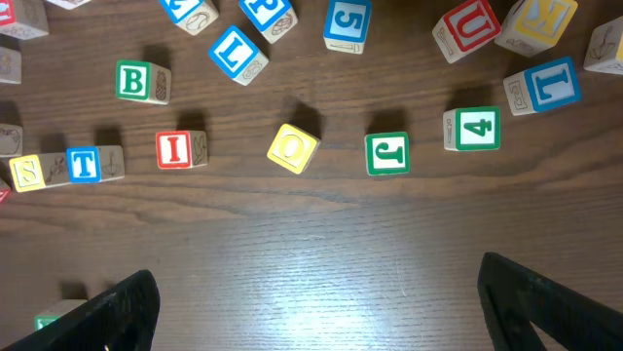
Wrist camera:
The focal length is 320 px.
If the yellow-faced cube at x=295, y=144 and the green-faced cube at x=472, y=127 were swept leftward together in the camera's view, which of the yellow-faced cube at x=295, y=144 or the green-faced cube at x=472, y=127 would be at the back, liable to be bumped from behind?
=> the green-faced cube
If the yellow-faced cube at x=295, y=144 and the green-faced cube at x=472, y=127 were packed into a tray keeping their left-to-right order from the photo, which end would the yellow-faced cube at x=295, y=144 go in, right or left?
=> left
